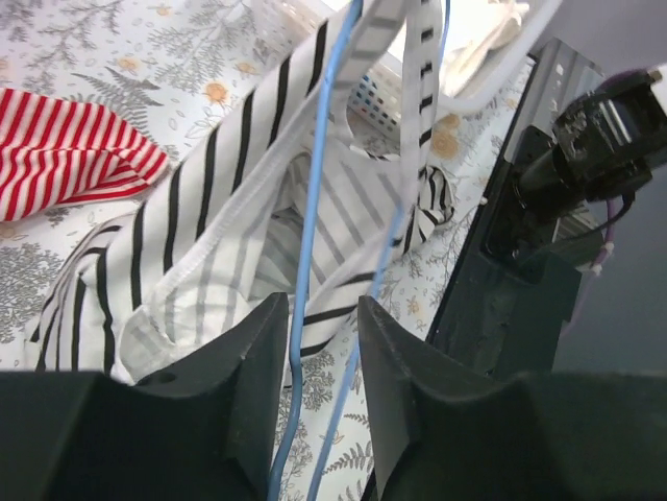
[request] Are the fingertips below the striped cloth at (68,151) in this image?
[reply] yes
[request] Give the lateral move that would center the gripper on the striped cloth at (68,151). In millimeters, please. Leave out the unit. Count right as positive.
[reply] -184
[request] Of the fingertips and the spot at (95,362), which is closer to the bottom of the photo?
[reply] the spot at (95,362)
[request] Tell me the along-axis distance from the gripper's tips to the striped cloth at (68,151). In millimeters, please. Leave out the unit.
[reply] 158
